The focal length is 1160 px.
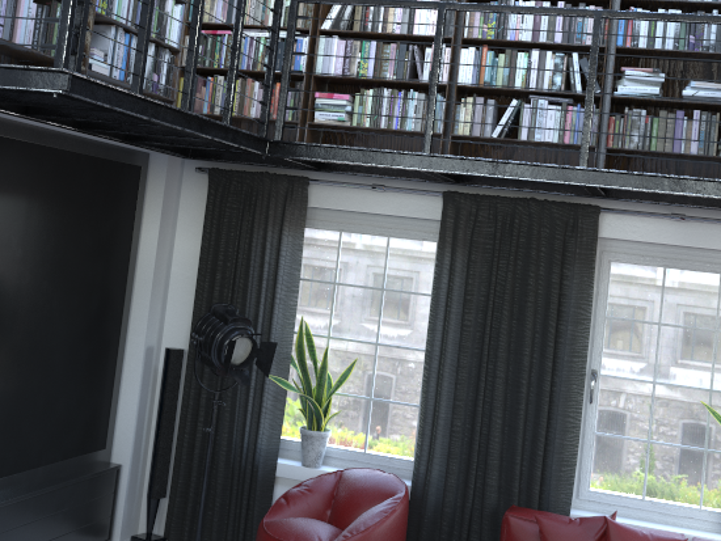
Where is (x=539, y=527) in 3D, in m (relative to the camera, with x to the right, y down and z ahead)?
(0.96, 1.37, 6.41)

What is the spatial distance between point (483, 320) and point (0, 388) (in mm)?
2750

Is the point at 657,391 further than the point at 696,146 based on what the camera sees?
Yes

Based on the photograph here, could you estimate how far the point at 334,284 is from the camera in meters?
7.43

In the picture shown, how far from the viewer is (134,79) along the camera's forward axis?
4899 millimetres

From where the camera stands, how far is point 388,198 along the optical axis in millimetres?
7211

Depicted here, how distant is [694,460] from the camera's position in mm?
6844

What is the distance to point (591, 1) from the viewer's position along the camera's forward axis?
264 inches

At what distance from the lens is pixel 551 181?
5.99 m

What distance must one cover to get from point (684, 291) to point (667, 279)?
117mm

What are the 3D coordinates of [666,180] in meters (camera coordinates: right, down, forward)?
(1.55, -0.46, 5.86)

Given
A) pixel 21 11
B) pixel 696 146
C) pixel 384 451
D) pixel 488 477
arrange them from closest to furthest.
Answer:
pixel 21 11 < pixel 696 146 < pixel 488 477 < pixel 384 451

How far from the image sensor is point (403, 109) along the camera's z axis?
6.91 m

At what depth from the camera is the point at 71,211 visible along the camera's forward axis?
6.52 m

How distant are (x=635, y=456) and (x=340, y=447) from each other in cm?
180

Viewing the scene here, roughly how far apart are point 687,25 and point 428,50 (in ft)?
4.92

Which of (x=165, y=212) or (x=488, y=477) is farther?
(x=165, y=212)

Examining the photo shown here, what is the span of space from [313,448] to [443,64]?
247 centimetres

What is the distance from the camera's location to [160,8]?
6.42m

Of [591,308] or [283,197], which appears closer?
[591,308]

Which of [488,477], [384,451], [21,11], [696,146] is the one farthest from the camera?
[384,451]

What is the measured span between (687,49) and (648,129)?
50 cm

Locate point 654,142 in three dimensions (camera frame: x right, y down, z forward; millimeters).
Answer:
(1660, -725, 6523)
